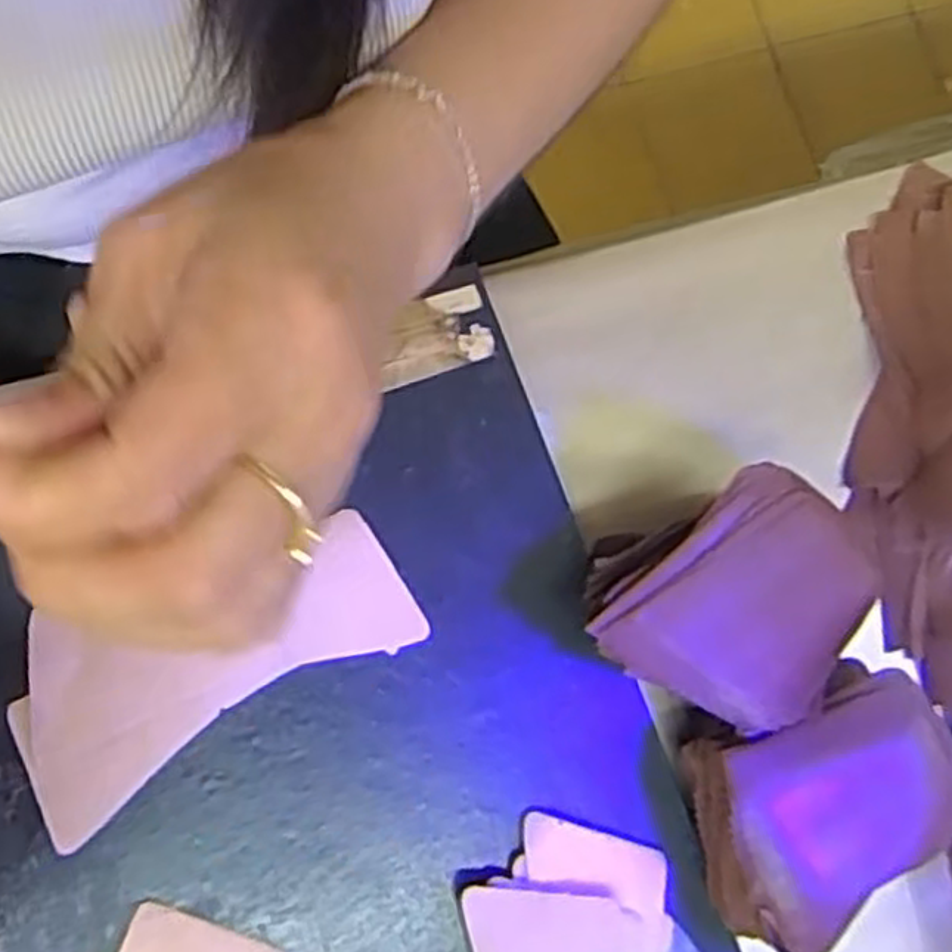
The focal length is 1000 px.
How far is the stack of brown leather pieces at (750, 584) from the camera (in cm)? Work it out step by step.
Endpoints: (592, 570), (821, 699)
Physical span ≈ 9.5 cm
Span in pixels = √((821 − 592)² + (699 − 570)²) = 263 px
Distance from the camera = focal length × physical span ÷ span in pixels = 1000 × 9.5 ÷ 263 = 36.1 cm
